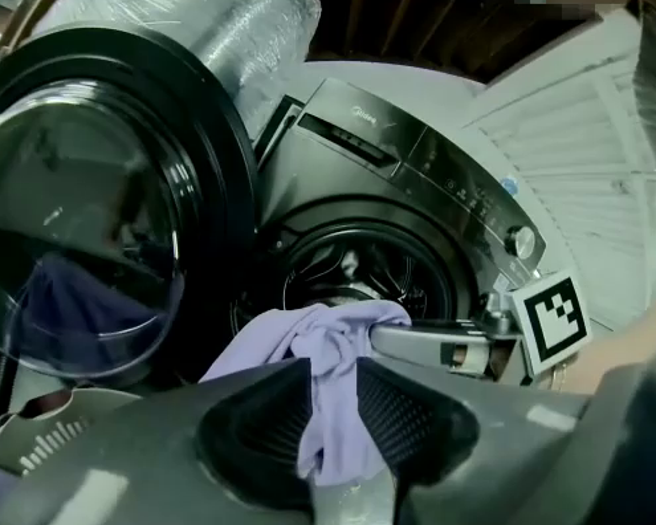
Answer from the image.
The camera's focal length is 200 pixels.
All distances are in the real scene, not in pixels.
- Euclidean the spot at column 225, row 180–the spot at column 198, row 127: 69mm.
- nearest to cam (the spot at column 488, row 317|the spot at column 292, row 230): The spot at column 488, row 317.
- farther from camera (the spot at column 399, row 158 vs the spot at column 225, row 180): The spot at column 399, row 158.
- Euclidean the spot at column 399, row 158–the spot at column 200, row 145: 283mm.
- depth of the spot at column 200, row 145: 178mm.
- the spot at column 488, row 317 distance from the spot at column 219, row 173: 316mm.
